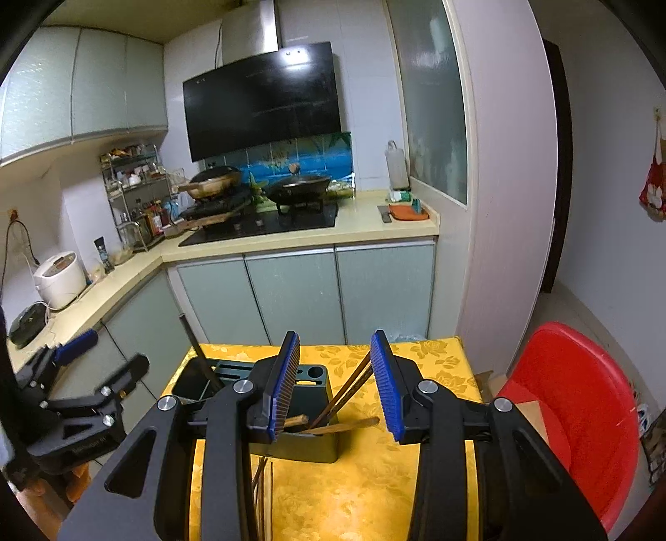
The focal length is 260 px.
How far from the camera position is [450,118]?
608mm

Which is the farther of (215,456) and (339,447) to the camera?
(339,447)

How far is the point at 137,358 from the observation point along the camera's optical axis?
140 millimetres

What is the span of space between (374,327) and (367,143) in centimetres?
95.0

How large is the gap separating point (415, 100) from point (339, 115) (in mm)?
430

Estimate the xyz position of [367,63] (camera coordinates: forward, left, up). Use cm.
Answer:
(101.3, -19.0, 114.2)

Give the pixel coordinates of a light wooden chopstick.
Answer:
(345, 425)

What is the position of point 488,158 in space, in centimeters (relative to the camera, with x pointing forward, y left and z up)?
(50.6, -39.2, 29.6)

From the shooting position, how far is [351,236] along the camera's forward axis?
2.988ft

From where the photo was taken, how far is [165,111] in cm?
111.6

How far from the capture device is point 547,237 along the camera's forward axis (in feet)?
1.904

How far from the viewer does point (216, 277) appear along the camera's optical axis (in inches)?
40.56

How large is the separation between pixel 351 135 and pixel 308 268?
0.787 metres

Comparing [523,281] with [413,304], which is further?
[413,304]

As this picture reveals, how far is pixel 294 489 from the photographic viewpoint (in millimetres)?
281

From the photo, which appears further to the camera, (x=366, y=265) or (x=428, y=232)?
(x=366, y=265)

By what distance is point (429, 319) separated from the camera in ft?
3.531

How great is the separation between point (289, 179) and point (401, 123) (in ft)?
2.308
